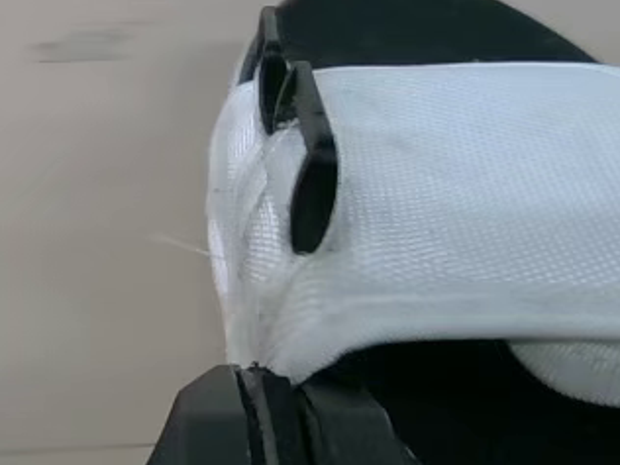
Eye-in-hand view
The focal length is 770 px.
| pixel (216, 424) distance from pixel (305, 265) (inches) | 1.0 |
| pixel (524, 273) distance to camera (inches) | 3.9 |
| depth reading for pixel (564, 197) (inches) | 4.6 |
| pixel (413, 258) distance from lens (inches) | 3.8 |
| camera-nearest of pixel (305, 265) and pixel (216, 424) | pixel (216, 424) |
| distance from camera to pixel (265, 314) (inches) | 3.5 |
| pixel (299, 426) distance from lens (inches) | 2.8 |
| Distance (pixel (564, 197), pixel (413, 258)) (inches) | 1.2 |
